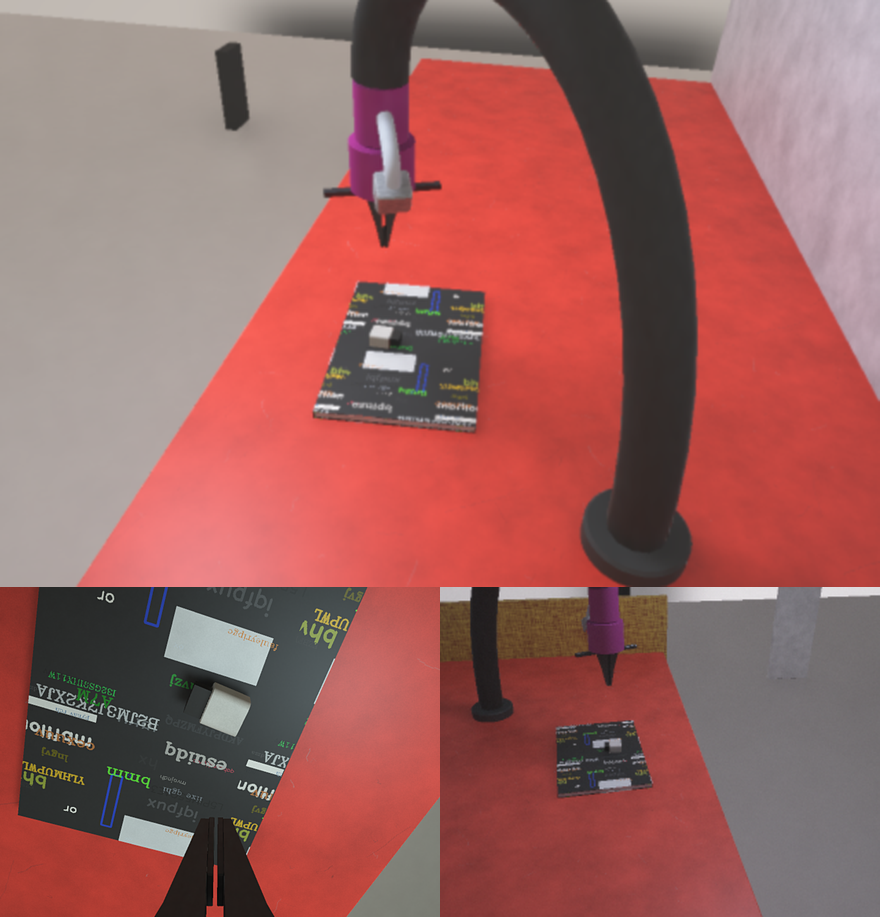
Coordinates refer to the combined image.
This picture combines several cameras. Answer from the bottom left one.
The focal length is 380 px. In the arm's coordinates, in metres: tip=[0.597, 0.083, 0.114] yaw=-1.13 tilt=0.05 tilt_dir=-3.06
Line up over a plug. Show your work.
Plug: at (218, 706)
Going straight down, the gripper lands at: (221, 696)
Offset right in the image ≈ -0.002 m
Offset up in the image ≈ -0.007 m
Image right, in the arm's axes = (cos(yaw), sin(yaw)) = (cos(-1.13), sin(-1.13)) = (0.427, -0.904)
Image up, in the arm's axes = (-sin(yaw), cos(yaw)) = (0.904, 0.427)
Move = offset right * image right + offset up * image up = -0.002 * (0.427, -0.904) + (-0.007) * (0.904, 0.427) = (-0.007, -0.001) m
New position = tip + move = (0.597, 0.083) + (-0.007, -0.001) = (0.590, 0.082) m
Length of the move = sqrt((-0.007)^2 + (-0.001)^2) = 0.007 m
Lined up before the move (within 0.02 m)? 0.007 < 0.02, so yes
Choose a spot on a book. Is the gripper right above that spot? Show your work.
Book: at (137, 690)
Going straight down, the gripper lands at: (221, 696)
Offset right in the image ≈ -0.050 m
Offset up in the image ≈ -0.004 m
Image right, in the arm's axes = (cos(yaw), sin(yaw)) = (cos(-1.13), sin(-1.13)) = (0.427, -0.904)
Image up, in the arm's axes = (-sin(yaw), cos(yaw)) = (0.904, 0.427)
Move = offset right * image right + offset up * image up = -0.050 * (0.427, -0.904) + (-0.004) * (0.904, 0.427) = (-0.025, 0.043) m
New position = tip + move = (0.597, 0.083) + (-0.025, 0.043) = (0.572, 0.126) m
Length of the move = sqrt((-0.025)^2 + 0.043^2) = 0.050 m
Lined up (within 0.02 m)? 0.050 >= 0.02, so no
